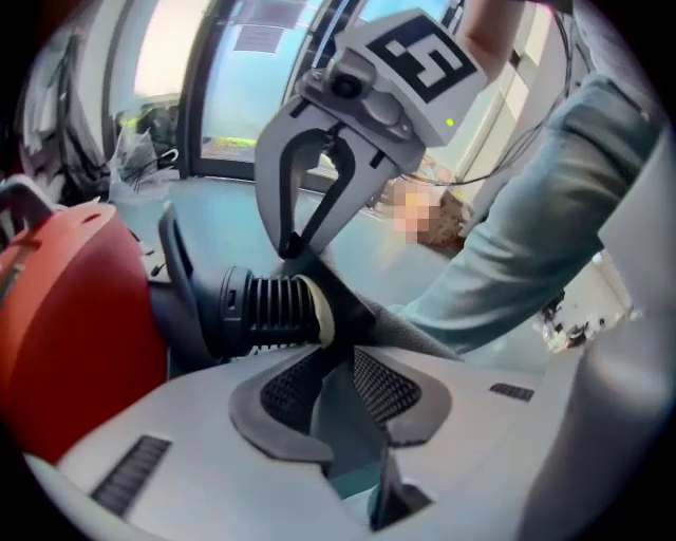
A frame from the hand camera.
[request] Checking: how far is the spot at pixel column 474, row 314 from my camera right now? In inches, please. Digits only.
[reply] 9.3
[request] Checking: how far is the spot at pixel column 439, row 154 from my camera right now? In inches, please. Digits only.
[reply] 47.0
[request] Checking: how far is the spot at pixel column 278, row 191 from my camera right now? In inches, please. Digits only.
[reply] 3.6
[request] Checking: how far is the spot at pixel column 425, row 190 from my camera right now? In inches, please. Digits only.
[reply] 48.3
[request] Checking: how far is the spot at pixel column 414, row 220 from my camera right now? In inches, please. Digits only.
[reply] 53.1
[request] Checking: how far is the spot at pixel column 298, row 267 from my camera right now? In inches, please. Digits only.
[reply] 4.3
